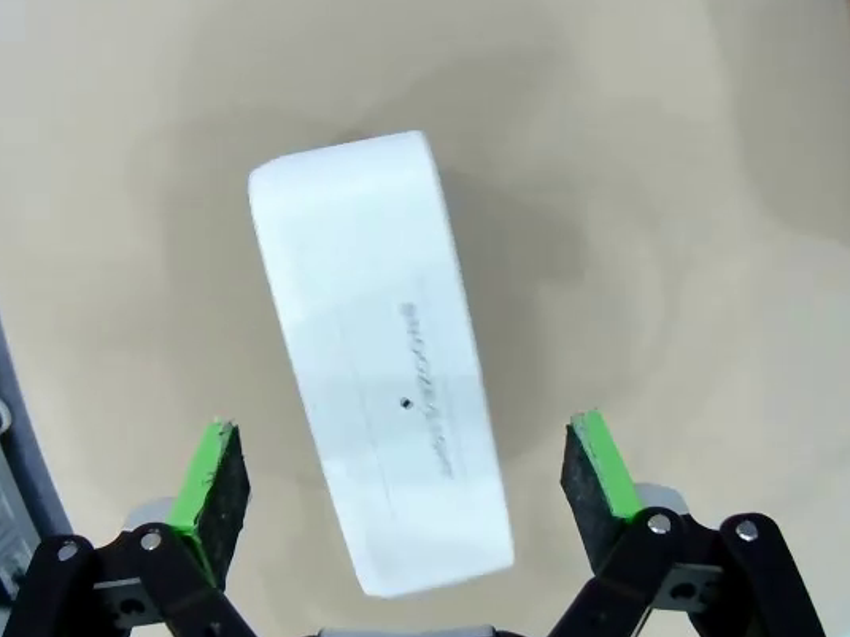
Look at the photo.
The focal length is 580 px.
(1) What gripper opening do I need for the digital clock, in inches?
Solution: The physical width of the digital clock comes out to 1.8 inches.
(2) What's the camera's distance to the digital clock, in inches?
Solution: The z-distance from the camera to the digital clock is 5.6 inches.
